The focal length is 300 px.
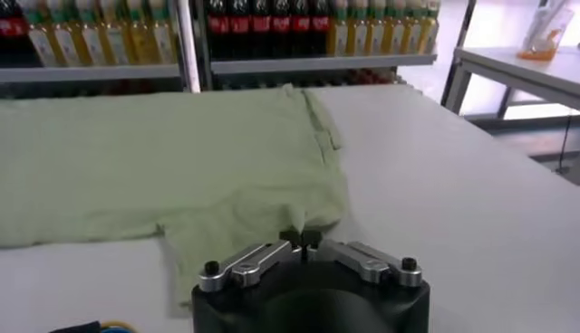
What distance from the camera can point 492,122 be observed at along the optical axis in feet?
7.433

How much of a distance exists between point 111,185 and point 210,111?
0.714 ft

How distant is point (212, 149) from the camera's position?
1.314 ft

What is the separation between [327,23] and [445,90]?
53.9 centimetres

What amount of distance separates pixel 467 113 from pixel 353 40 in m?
1.531

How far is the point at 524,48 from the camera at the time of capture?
36.36 inches

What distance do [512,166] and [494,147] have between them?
0.157 ft

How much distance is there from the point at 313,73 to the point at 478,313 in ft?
4.178

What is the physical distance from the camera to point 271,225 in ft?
0.921

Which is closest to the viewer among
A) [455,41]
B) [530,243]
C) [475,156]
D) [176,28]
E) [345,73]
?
[530,243]

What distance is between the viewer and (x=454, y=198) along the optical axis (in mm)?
325

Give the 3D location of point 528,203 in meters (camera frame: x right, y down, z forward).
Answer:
(0.254, 0.036, 0.321)

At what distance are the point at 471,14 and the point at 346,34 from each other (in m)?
0.433

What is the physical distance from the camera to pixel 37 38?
36.48 inches

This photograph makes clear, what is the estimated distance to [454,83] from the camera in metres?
1.103

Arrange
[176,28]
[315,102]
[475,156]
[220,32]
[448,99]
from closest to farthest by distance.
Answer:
[475,156] < [315,102] < [176,28] < [220,32] < [448,99]

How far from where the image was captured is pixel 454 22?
1668mm

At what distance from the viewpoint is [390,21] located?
110.8cm

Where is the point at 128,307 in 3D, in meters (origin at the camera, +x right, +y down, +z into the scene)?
(-0.119, 0.098, 0.214)

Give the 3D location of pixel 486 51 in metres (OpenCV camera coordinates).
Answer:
(0.651, -0.402, 1.006)

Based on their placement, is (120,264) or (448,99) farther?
(448,99)

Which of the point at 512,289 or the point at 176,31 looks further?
the point at 176,31

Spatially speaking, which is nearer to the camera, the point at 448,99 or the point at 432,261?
the point at 432,261
